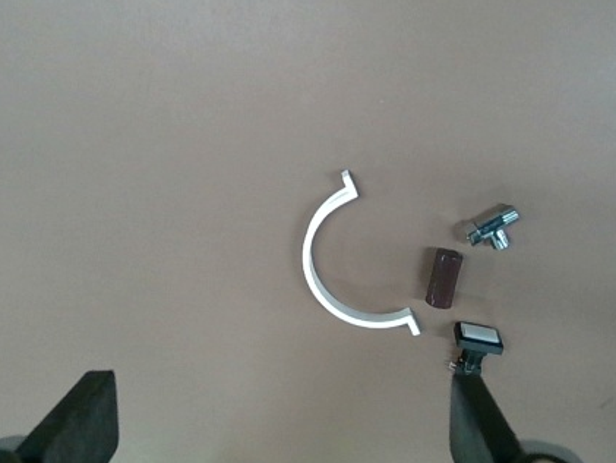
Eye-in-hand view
<question>What's the camera's distance to the point at x=485, y=151? Use cm. Reply in plain English.</question>
<answer>The distance from the camera to the point at x=485, y=151 is 60.3 cm.</answer>
<question>What's the camera's distance to the point at x=97, y=87? Use cm. Reply in plain English.</question>
<answer>The distance from the camera to the point at x=97, y=87 is 61.9 cm.</answer>
<question>What's the camera's distance to the point at x=152, y=254? Use cm. Reply in plain English.</question>
<answer>The distance from the camera to the point at x=152, y=254 is 66.9 cm.</answer>
<question>What's the camera's distance to the point at x=290, y=2? Use cm. Reply in plain English.</question>
<answer>The distance from the camera to the point at x=290, y=2 is 57.7 cm.</answer>
<question>What's the camera's distance to the point at x=369, y=391? Use cm. Reply in plain English.</question>
<answer>The distance from the camera to the point at x=369, y=391 is 69.5 cm.</answer>
<question>What's the camera's distance to the point at x=357, y=413? Use cm. Reply in plain English.</question>
<answer>The distance from the camera to the point at x=357, y=413 is 70.5 cm.</answer>
